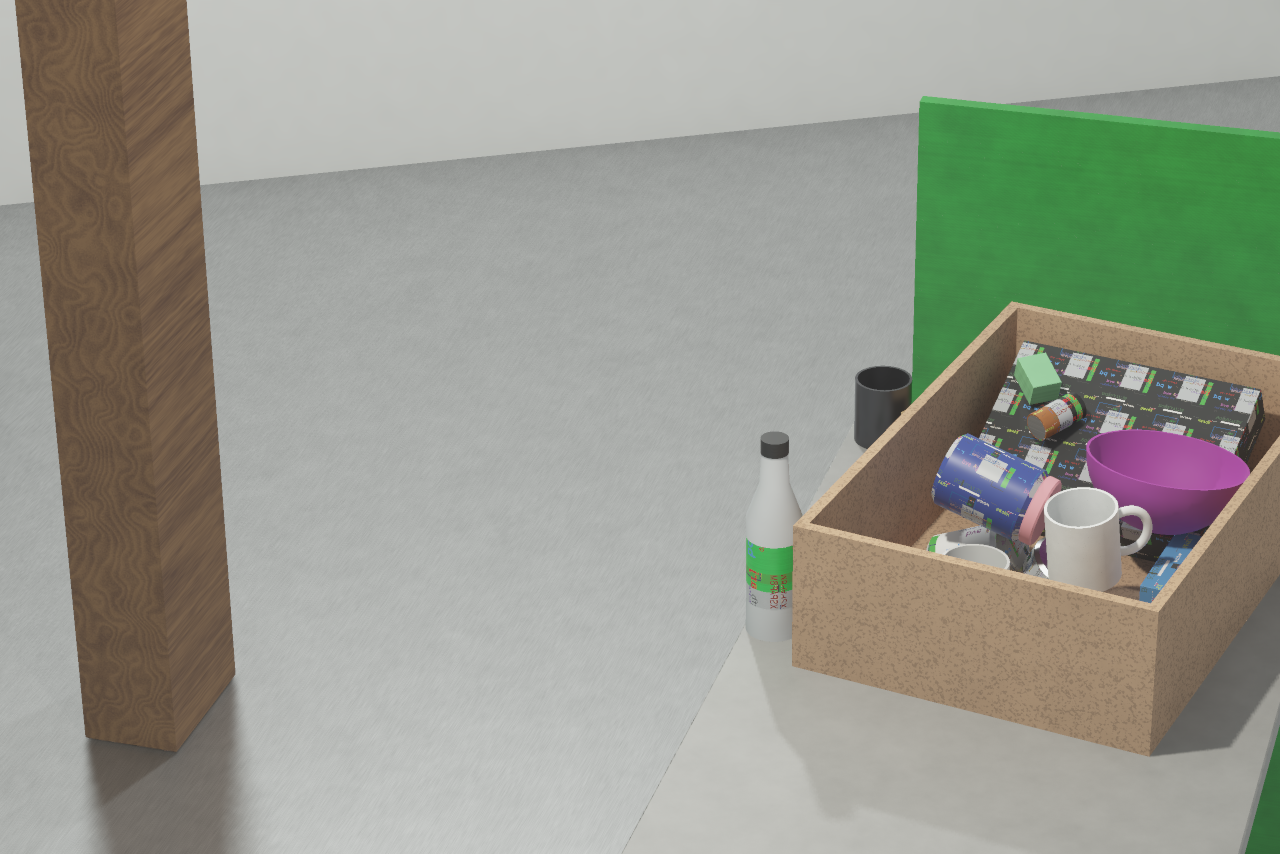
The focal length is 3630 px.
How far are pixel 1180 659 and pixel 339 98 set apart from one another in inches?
142.62

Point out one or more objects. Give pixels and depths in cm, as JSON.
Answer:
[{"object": "block", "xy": [1037, 378], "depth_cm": 410.9}, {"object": "mug", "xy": [1088, 537], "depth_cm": 380.5}]

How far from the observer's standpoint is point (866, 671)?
12.487ft

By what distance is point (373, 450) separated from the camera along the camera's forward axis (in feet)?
19.917

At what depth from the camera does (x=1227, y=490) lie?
3880mm

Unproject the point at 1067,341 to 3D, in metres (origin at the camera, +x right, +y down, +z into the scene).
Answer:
(0.496, -0.099, 4.215)

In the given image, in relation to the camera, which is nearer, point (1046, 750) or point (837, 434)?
point (1046, 750)

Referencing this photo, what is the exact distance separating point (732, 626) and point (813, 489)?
1.503 feet

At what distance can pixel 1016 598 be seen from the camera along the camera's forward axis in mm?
3679

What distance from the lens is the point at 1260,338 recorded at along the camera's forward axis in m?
4.547

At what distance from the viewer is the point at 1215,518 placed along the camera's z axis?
390.8 centimetres

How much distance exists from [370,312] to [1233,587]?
2.943 m

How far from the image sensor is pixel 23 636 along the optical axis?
5544mm

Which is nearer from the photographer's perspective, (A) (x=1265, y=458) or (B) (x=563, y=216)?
(A) (x=1265, y=458)

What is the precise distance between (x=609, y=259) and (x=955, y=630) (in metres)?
3.070

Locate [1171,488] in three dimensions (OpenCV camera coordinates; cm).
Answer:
(56.4, 6.5, 385.8)

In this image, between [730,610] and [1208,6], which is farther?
[1208,6]

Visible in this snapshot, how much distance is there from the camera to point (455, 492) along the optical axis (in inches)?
233.75
